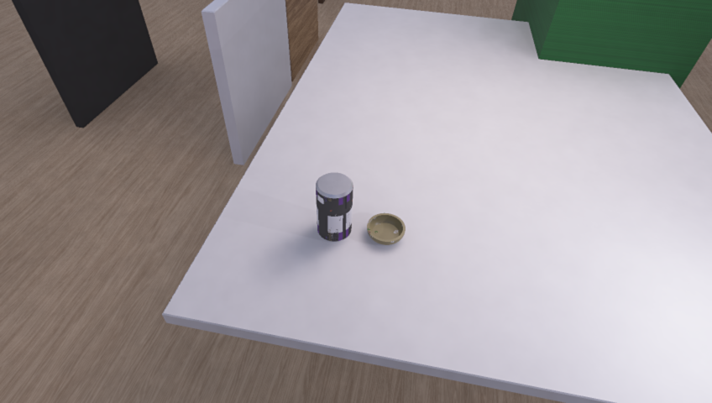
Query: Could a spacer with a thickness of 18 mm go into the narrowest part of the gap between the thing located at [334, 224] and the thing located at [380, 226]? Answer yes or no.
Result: Yes
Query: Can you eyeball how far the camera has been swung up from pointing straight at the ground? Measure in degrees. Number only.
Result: 46
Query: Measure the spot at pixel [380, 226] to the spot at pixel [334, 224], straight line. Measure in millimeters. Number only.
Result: 111
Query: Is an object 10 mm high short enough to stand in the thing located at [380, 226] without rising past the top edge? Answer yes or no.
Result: Yes
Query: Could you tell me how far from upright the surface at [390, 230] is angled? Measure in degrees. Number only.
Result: 90
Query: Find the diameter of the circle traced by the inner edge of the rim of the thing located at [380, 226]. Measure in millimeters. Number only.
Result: 64
